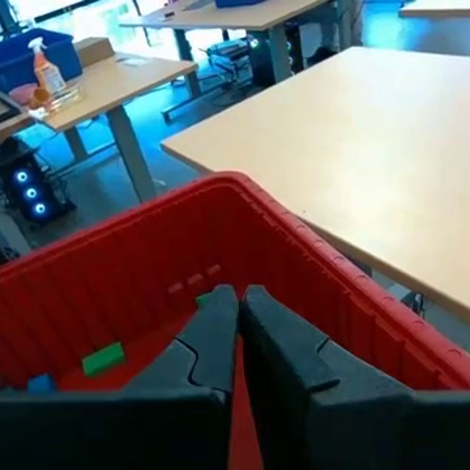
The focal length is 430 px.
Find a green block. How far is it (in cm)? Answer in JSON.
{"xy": [110, 357], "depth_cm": 56.5}
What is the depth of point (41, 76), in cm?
206.1
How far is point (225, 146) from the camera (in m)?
1.024
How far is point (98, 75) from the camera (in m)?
2.297
